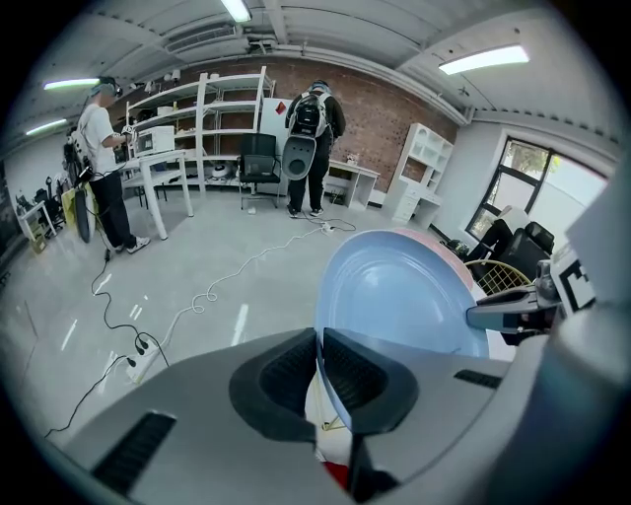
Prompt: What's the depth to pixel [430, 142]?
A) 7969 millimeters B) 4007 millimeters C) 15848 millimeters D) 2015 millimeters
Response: D

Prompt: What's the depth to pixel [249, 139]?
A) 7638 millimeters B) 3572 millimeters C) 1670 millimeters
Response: C

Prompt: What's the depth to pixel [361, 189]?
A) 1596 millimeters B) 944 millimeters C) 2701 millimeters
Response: C

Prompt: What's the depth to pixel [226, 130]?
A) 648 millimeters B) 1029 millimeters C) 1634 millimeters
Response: C

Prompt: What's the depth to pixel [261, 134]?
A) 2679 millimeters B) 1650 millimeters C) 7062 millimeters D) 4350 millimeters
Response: B

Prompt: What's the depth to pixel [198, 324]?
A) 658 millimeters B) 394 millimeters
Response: A

